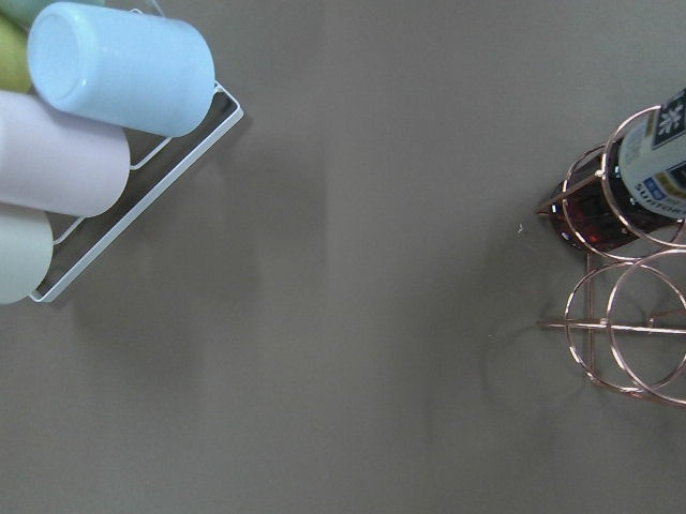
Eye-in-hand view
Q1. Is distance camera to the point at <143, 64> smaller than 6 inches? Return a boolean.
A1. False

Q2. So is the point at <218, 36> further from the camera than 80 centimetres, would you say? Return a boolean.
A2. False

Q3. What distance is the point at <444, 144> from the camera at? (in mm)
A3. 414 millimetres

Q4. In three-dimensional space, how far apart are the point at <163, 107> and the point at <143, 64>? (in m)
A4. 0.028 metres

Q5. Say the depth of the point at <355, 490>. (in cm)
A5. 37.9 centimetres

